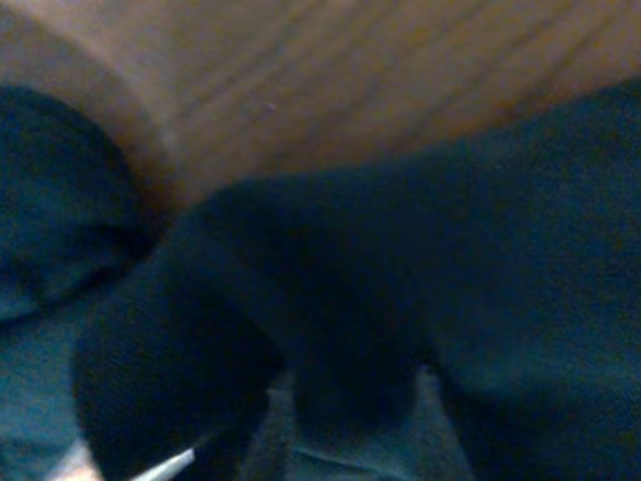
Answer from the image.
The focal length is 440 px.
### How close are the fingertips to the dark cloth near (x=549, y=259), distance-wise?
0.062m

